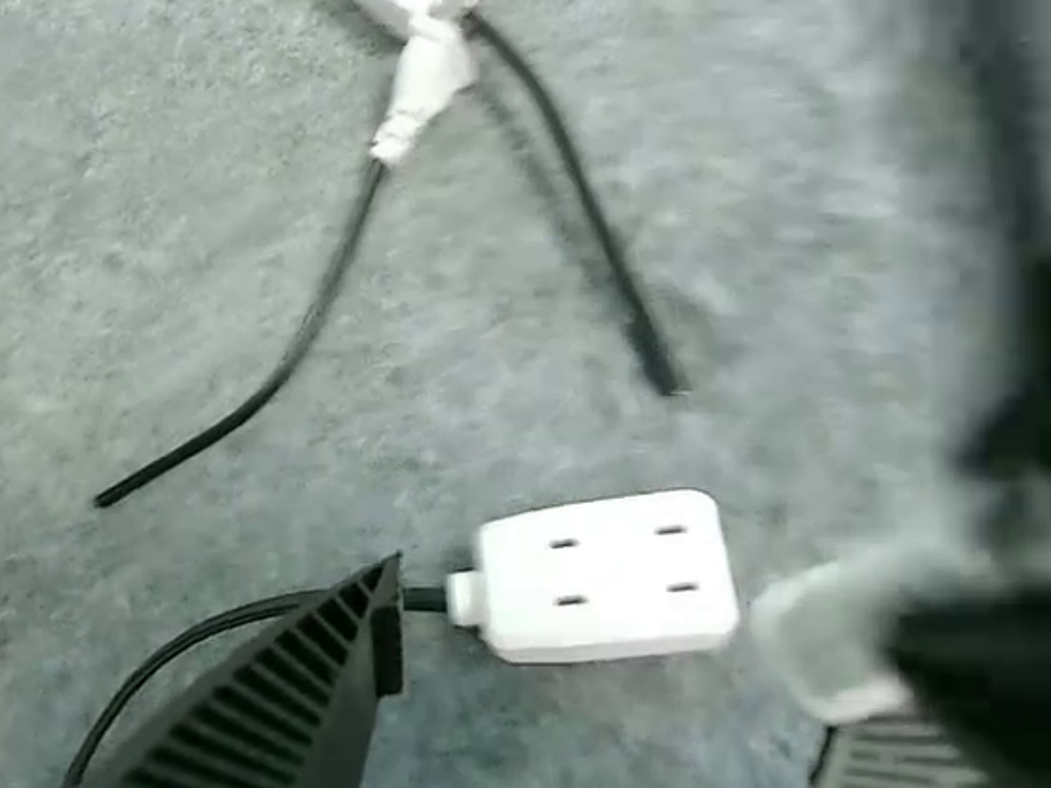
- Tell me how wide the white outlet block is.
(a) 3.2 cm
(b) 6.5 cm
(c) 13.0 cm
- (a)
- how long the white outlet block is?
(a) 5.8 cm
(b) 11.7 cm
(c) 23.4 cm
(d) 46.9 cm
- (a)
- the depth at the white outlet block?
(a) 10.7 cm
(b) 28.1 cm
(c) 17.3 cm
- (c)
